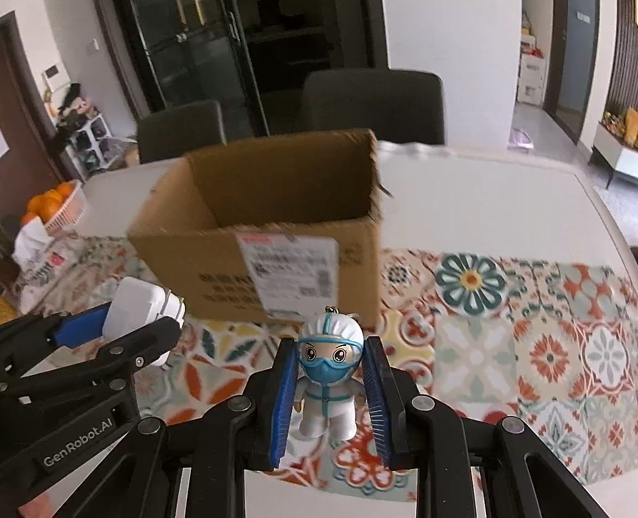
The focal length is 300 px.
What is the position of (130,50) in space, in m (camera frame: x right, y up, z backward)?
(-1.179, 1.303, -1.259)

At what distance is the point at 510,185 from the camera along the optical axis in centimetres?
44.1

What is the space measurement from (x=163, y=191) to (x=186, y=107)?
56.3 centimetres

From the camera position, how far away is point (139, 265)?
453mm

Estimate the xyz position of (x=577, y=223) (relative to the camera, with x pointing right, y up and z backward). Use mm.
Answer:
(423, 64, -359)

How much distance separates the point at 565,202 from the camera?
39.4 cm

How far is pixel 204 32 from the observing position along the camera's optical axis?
3.994 ft

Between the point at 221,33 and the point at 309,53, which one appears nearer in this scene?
the point at 221,33

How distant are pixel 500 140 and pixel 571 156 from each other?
1332mm

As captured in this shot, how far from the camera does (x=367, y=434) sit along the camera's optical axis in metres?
0.239

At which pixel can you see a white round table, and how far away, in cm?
(497,207), 40.9 cm

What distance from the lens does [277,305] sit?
0.970 ft

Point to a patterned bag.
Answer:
(38, 256)

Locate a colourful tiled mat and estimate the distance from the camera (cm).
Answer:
(546, 324), 27.0 cm

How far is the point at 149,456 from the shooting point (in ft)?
0.167

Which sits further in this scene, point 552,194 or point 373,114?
point 373,114

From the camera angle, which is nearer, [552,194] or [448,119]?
[552,194]

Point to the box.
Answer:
[271,221]

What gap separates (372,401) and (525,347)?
27.2 cm

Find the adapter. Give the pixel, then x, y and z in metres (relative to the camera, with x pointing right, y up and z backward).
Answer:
(141,307), at (-0.097, -0.026, -0.144)

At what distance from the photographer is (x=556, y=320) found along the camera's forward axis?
0.882ft

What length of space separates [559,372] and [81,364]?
1.275 feet

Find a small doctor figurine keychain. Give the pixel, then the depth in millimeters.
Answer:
(330, 373), 102 millimeters
